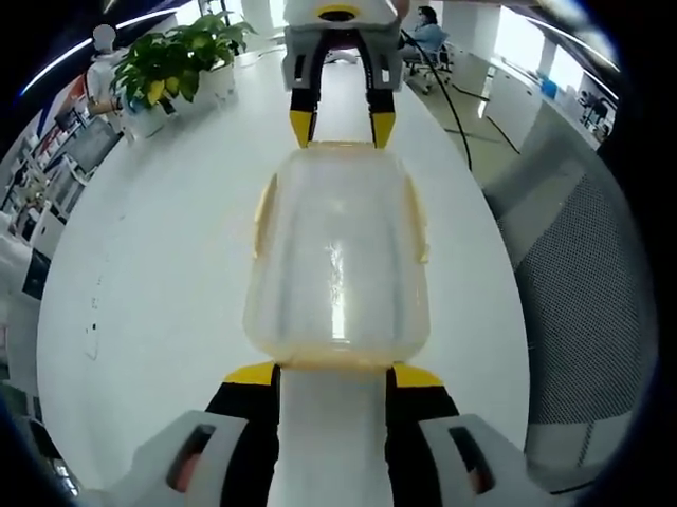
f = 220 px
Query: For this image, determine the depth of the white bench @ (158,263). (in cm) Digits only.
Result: 22.7
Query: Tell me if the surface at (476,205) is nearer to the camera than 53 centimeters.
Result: yes
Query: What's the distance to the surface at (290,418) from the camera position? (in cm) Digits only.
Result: 15.2
